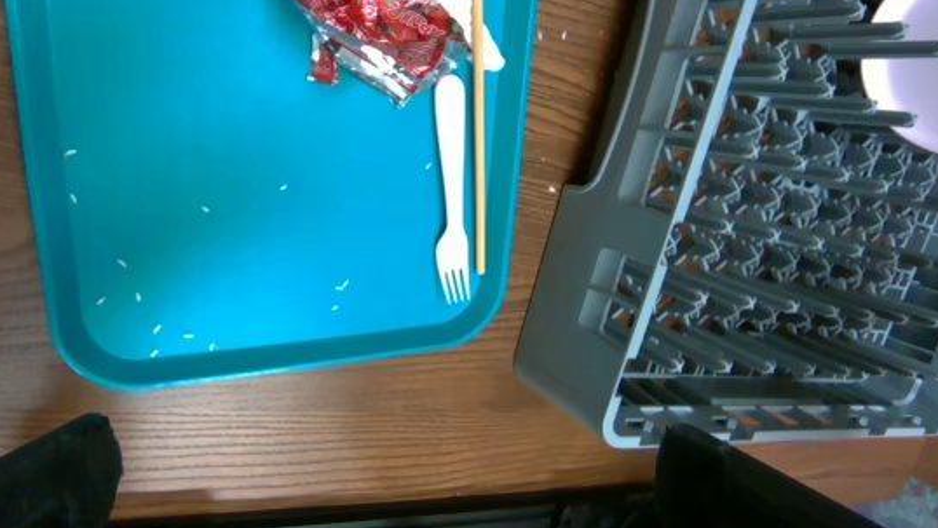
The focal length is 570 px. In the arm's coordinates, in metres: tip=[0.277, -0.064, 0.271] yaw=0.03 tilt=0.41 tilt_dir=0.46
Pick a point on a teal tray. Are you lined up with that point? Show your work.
Teal tray: at (244, 183)
Going straight down, the gripper lands at: (219, 179)
Offset right in the image ~ 0.015 m
Offset up in the image ~ -0.002 m
Image right, in the arm's axes = (cos(yaw), sin(yaw)) = (cos(0.03), sin(0.03)) = (1.000, 0.030)
Image up, in the arm's axes = (-sin(yaw), cos(yaw)) = (-0.030, 1.000)
Move = offset right * image right + offset up * image up = 0.015 * (1.000, 0.030) + (-0.002) * (-0.030, 1.000) = (0.015, -0.002) m
Target = tip + move = (0.277, -0.064) + (0.015, -0.002) = (0.292, -0.066) m
Length of the move = sqrt(0.015**2 + (-0.002)**2) = 0.015 m
Lined up (within 0.02 m)? 0.015 < 0.02, so yes
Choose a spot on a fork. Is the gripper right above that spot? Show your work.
Fork: at (450, 86)
Going straight down, the gripper lands at: (219, 179)
Offset right in the image ~ 0.150 m
Offset up in the image ~ 0.056 m
Image right, in the arm's axes = (cos(yaw), sin(yaw)) = (cos(0.03), sin(0.03)) = (1.000, 0.030)
Image up, in the arm's axes = (-sin(yaw), cos(yaw)) = (-0.030, 1.000)
Move = offset right * image right + offset up * image up = 0.150 * (1.000, 0.030) + 0.056 * (-0.030, 1.000) = (0.148, 0.060) m
Target = tip + move = (0.277, -0.064) + (0.148, 0.060) = (0.425, -0.004) m
Length of the move = sqrt(0.148**2 + 0.060**2) = 0.160 m
Lined up (within 0.02 m)? 0.160 >= 0.02, so no
